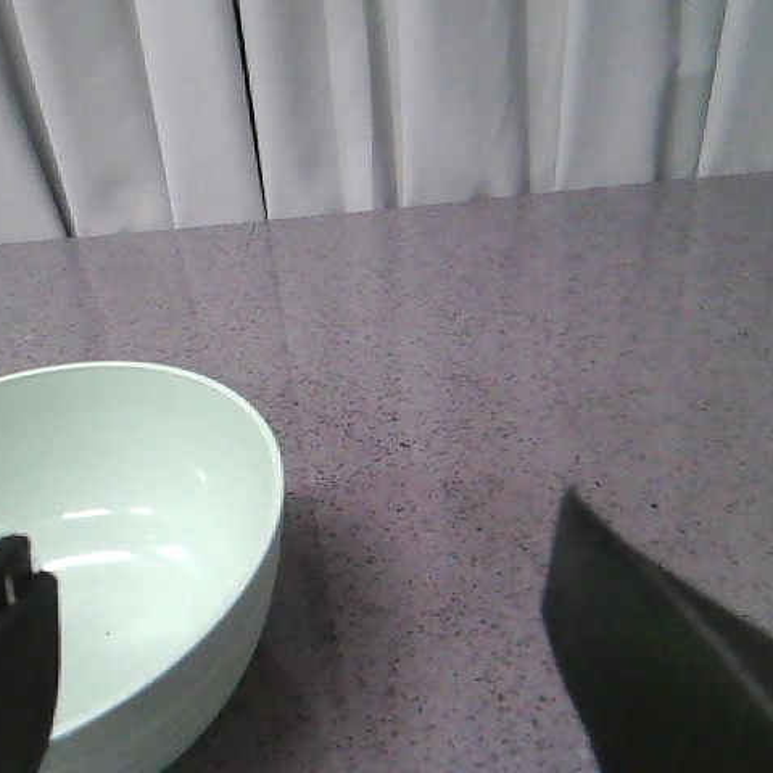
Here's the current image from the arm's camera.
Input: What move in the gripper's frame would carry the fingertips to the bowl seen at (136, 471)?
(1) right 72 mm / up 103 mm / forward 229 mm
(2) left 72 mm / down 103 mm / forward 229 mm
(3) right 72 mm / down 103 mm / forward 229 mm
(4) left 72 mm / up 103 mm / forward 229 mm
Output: (2)
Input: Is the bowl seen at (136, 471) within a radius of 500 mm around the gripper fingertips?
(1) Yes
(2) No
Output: (1)
